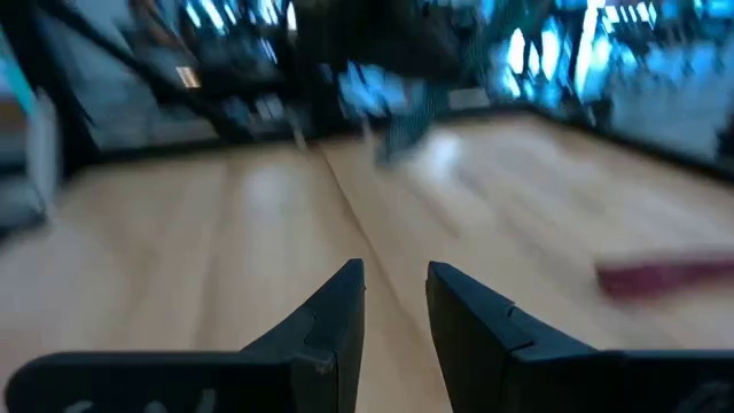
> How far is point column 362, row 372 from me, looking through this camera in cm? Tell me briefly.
21.7cm from the camera.
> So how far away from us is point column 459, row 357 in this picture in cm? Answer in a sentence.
Point column 459, row 357 sits about 8.1cm away.
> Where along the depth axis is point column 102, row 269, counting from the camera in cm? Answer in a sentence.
I'd estimate 31.3cm.
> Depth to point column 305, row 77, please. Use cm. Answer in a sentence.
It's about 55.9cm away.
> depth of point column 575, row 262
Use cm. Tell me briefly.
29.8cm from the camera.
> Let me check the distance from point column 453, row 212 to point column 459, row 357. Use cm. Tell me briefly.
Best guess: 30.2cm.
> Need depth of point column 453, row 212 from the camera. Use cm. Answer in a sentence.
It's roughly 37.3cm from the lens.
